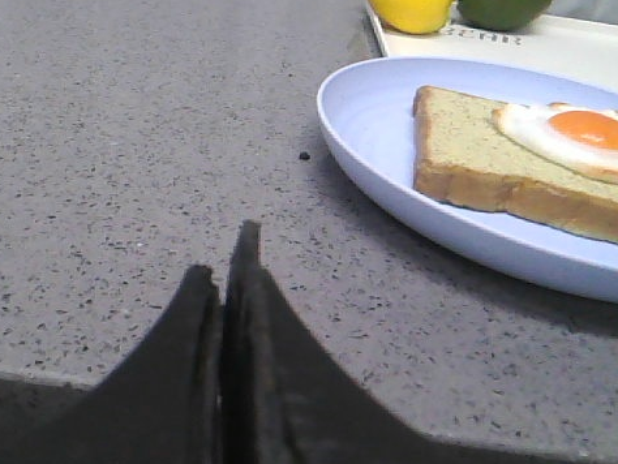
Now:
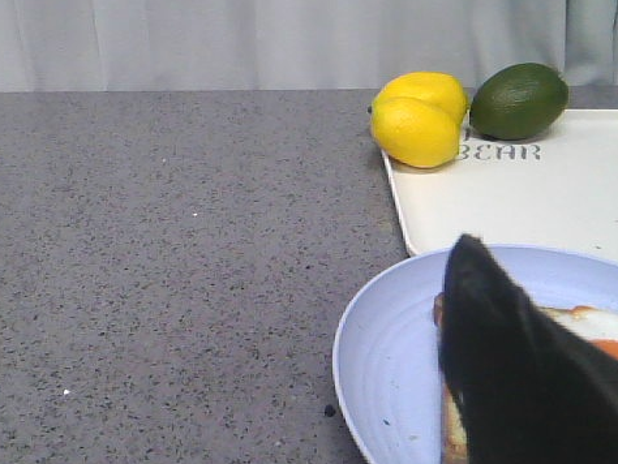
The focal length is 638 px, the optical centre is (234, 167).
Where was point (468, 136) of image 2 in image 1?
[454, 22]
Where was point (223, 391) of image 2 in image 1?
[199, 132]
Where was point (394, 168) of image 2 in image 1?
[380, 30]
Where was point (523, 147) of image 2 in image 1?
[505, 36]
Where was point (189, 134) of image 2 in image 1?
out of view
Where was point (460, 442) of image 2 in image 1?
[437, 161]
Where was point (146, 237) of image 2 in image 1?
[128, 36]
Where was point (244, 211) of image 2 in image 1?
[229, 36]
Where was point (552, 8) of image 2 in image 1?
out of view
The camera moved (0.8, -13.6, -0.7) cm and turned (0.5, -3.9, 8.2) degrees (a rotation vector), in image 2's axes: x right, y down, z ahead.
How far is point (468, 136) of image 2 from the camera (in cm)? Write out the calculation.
Match in image 1: (454, 22)
Lens distortion: small
Without the rotation = (454, 22) rotated by (-0.5, 3.9, -8.2) degrees = (480, -9)
Parallax in y = -9 - 136 = -145 px
Pixels from centre = -9 - 167 = -176 px
Depth = (focal length · move down - pixels from centre · move ahead) / parallax = (638 · (-13.6) - (-176) · (-0.7)) / (-145) = (-8676.8 - 123.2) / (-145) = -8800 / (-145) = 60.7 cm
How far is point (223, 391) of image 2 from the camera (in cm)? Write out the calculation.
Match in image 1: (199, 132)
Lens distortion: small
Without the rotation = (199, 132) rotated by (-0.5, 3.9, -8.2) degrees = (238, 140)
Parallax in y = 140 - 391 = -251 px
Pixels from centre = 140 - 167 = -27 px
Depth = (focal length · move down - pixels from centre · move ahead) / parallax = (638 · (-13.6) - (-27) · (-0.7)) / (-251) = (-8676.8 - 18.9) / (-251) = -8695.7 / (-251) = 34.6 cm
